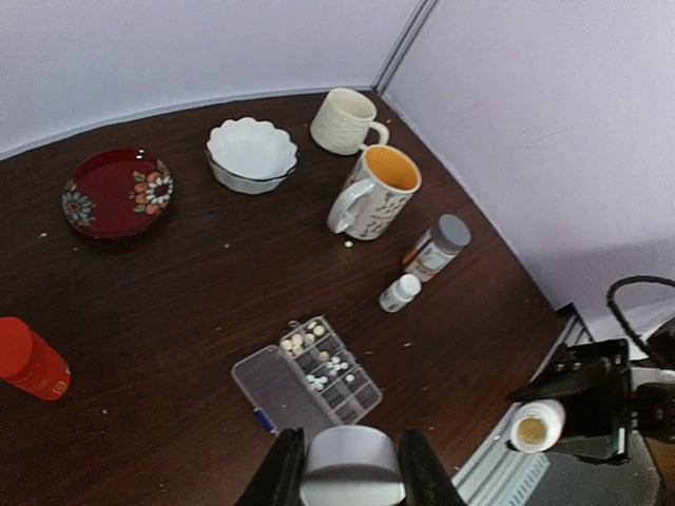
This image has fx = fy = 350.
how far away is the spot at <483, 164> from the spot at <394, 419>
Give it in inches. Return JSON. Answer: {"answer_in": 23.1}
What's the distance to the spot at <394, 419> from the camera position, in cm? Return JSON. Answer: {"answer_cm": 40.7}
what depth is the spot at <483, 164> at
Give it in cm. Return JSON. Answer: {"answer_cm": 74.2}
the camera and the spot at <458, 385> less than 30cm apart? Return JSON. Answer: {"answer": false}
